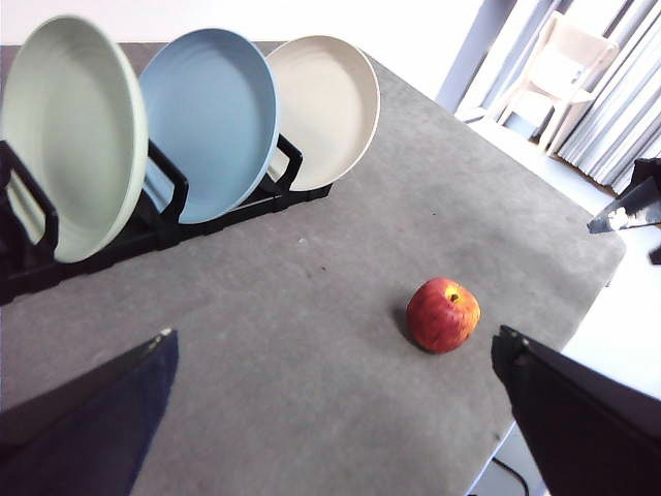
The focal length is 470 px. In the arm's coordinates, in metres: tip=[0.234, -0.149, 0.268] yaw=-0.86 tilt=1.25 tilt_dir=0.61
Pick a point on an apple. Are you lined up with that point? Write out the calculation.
Apple: at (441, 310)
Spot straight below the gripper: below the image
Offset right in the image ≈ 0.170 m
Offset up in the image ≈ 0.235 m
Image right, in the arm's axes = (cos(yaw), sin(yaw)) = (cos(-0.86), sin(-0.86)) = (0.652, -0.758)
Image up, in the arm's axes = (-sin(yaw), cos(yaw)) = (0.758, 0.652)
Move = offset right × image right + offset up × image up = 0.170 × (0.652, -0.758) + 0.235 × (0.758, 0.652) = (0.289, 0.024) m
Goal = tip + move = (0.234, -0.149) + (0.289, 0.024) = (0.523, -0.125) m
Distance to move = √(0.289² + 0.024²) = 0.290 m
Lined up (within 0.02 m)? 0.290 ≥ 0.02, so no
